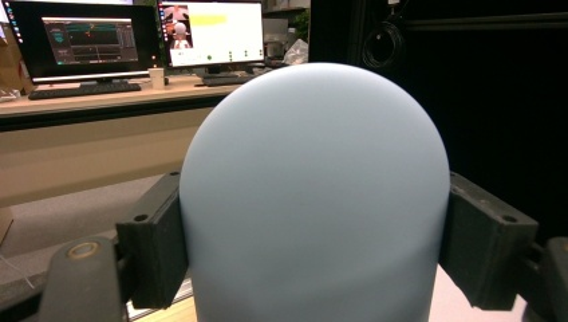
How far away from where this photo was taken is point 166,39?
159.6 centimetres

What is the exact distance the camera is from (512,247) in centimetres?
6.7

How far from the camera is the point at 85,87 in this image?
1.400 m

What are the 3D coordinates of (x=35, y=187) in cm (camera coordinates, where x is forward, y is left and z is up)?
(125.0, 107.9, -11.2)

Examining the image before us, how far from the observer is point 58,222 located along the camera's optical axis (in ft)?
5.478

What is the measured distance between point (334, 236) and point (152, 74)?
1.612m

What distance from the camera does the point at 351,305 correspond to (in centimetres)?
7.4

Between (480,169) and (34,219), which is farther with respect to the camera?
(34,219)

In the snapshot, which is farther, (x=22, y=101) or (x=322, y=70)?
(x=22, y=101)

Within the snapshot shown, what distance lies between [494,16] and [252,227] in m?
1.127

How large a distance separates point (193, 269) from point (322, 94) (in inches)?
2.41

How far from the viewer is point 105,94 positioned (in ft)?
4.150

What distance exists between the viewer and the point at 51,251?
56.59 inches

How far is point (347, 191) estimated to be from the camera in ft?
0.233

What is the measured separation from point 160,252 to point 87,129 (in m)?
1.472

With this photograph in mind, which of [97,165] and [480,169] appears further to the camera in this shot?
[97,165]

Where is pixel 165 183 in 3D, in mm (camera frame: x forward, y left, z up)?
(88, 36, -7)

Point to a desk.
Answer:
[86, 101]
